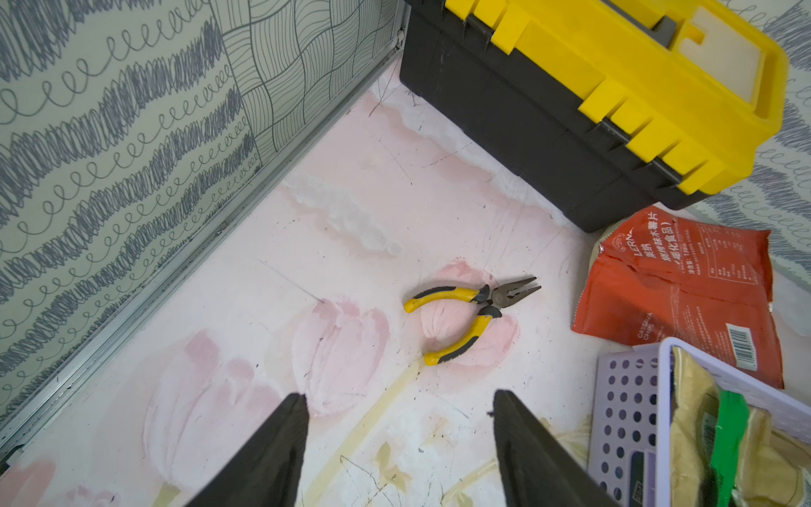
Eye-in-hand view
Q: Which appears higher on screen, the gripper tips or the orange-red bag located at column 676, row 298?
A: the orange-red bag located at column 676, row 298
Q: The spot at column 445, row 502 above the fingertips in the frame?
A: no
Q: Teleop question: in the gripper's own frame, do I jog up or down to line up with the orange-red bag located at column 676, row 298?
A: down
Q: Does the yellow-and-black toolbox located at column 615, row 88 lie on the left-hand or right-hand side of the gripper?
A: right
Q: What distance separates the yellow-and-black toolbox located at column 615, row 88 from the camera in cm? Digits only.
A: 23.9
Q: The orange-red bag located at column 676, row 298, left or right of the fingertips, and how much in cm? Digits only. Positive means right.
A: 33.0
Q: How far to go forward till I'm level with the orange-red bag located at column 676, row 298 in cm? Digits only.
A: 21.3
